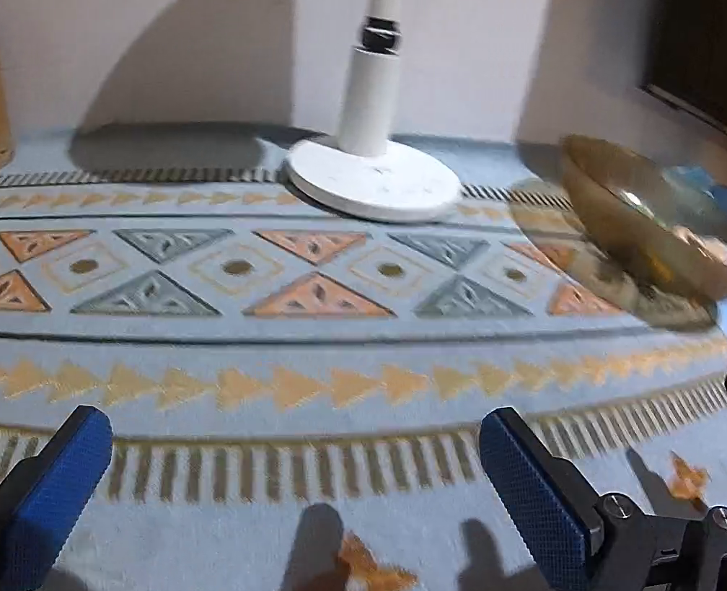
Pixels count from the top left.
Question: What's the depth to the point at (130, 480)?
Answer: 14.6 cm.

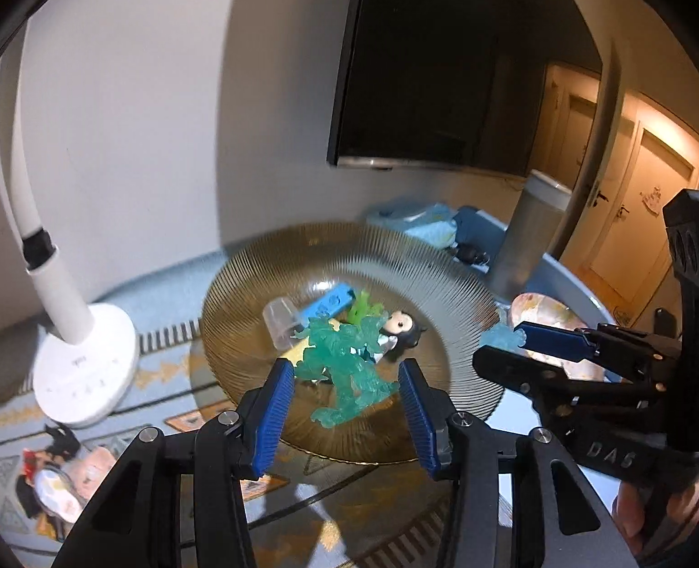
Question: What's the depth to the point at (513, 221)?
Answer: 34.2 cm.

